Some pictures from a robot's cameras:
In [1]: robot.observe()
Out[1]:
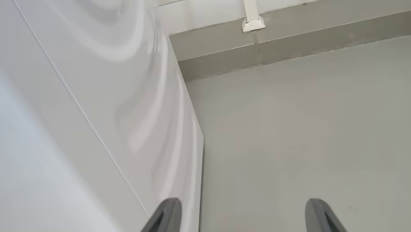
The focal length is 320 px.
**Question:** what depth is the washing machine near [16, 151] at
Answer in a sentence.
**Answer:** Measured from the camera, the washing machine near [16, 151] is 25.0 cm away.

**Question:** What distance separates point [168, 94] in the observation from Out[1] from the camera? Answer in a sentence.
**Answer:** The distance between the lens and point [168, 94] in the observation from Out[1] is 57.5 cm.

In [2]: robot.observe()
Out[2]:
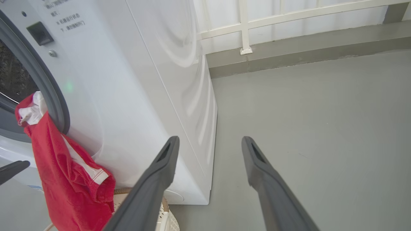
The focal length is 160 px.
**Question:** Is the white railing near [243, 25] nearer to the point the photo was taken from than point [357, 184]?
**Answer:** No.

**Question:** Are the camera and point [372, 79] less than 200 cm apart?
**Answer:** Yes.

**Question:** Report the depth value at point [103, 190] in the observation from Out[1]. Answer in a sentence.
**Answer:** Point [103, 190] in the observation from Out[1] is at a depth of 29.7 cm.

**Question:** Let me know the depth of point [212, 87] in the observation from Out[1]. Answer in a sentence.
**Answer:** Seen from the camera, point [212, 87] in the observation from Out[1] lies at a depth of 108.1 cm.

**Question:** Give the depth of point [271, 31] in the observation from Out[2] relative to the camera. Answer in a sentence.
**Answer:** As far as I can tell, point [271, 31] in the observation from Out[2] is 106.8 cm from the camera.

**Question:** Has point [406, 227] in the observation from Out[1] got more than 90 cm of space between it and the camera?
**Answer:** No.

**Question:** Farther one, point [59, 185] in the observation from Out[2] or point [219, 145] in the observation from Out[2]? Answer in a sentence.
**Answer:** Comparing point [219, 145] in the observation from Out[2] and point [59, 185] in the observation from Out[2], the more distant object is point [219, 145] in the observation from Out[2].

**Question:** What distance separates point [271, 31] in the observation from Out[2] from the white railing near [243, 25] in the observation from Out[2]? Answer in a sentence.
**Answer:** Going straight from point [271, 31] in the observation from Out[2] to the white railing near [243, 25] in the observation from Out[2] covers 23.1 cm.

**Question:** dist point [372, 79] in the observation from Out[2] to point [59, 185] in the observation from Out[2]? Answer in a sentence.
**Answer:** The Euclidean distance from point [372, 79] in the observation from Out[2] to point [59, 185] in the observation from Out[2] measures 110.1 cm.

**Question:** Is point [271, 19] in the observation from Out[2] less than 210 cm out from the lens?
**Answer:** Yes.

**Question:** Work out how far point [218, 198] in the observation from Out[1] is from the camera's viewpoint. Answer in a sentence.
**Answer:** The z-distance from the camera to point [218, 198] in the observation from Out[1] is 63.5 cm.

